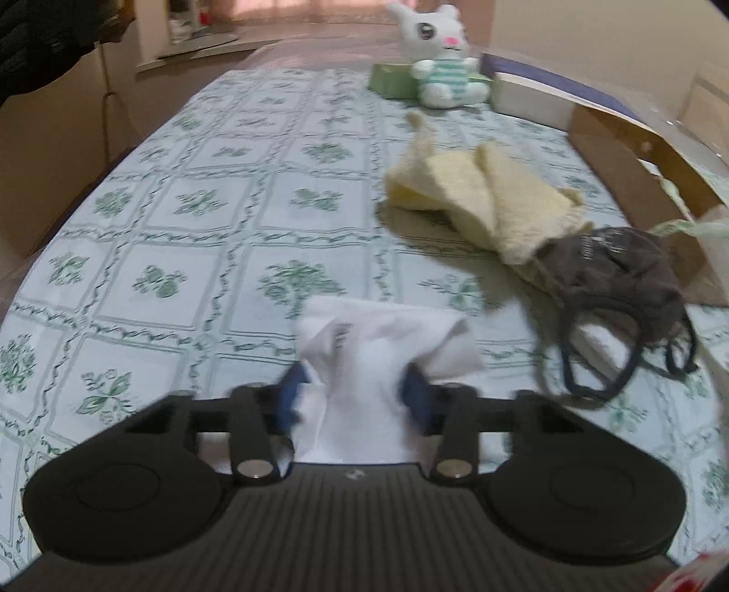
1. I'd like the distance from the camera to the crumpled white cloth seen at x=387, y=337. Reply in plain English.
The camera is separated from the crumpled white cloth seen at x=387, y=337 by 13.3 centimetres.
2. How far is point x=220, y=168 away from the green-patterned tablecloth seen at x=192, y=205? Reply in plain English.
The distance of point x=220, y=168 from the green-patterned tablecloth seen at x=192, y=205 is about 5.9 centimetres.
3. I'd like to know the distance between the yellow towel seen at x=483, y=201 and the crumpled white cloth seen at x=387, y=337. Reply in plain English.
Measured point to point, the yellow towel seen at x=483, y=201 and the crumpled white cloth seen at x=387, y=337 are 12.2 centimetres apart.
4. How far are point x=538, y=201 and point x=243, y=115 from each other? Reply in plain English.
Point x=243, y=115 lies at a distance from point x=538, y=201 of about 35.9 centimetres.
5. How much distance lies between point x=68, y=284 and point x=552, y=112, point to point? Reply in plain English.
Going straight from point x=68, y=284 to point x=552, y=112 covers 64.5 centimetres.
6. What's the camera's distance to the green-patterned tablecloth seen at x=192, y=205? Reply in plain English.
Along the camera's viewing axis, the green-patterned tablecloth seen at x=192, y=205 is 25.2 centimetres out.
7. How far away does the yellow towel seen at x=483, y=201 sit from the point where this was shot? Reply in plain English.
The distance between the lens and the yellow towel seen at x=483, y=201 is 20.1 centimetres.
8. Does the camera see point x=220, y=168 at a greater distance than point x=68, y=284? Answer yes or no.
Yes.
